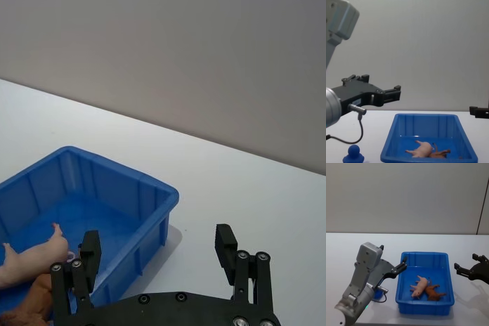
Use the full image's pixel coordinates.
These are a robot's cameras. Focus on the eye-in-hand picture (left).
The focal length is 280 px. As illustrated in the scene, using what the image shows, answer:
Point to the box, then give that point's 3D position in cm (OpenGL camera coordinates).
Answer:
(131,175), at (-3.7, -1.4, -32.0)

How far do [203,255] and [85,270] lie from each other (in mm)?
200

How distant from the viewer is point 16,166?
445 millimetres

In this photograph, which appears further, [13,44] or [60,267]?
[13,44]

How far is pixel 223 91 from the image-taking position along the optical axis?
1.550ft

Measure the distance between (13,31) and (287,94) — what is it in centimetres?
63.7

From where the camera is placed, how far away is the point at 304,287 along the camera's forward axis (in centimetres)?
29.0

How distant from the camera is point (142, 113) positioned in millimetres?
583

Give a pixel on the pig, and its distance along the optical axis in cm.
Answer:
[32, 262], 26.5 cm

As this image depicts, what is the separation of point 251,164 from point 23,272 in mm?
363

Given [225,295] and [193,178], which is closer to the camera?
[225,295]

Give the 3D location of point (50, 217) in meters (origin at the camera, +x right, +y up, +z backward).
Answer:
(-0.144, -0.071, -0.349)

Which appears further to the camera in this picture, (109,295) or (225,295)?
(225,295)

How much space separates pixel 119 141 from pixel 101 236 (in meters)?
0.23

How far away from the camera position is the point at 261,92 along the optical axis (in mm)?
444

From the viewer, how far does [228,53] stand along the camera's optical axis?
43.9cm

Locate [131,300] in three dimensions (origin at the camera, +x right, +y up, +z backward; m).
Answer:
(-0.013, -0.056, -0.111)

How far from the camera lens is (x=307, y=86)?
406mm

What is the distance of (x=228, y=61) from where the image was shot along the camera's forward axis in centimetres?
44.4
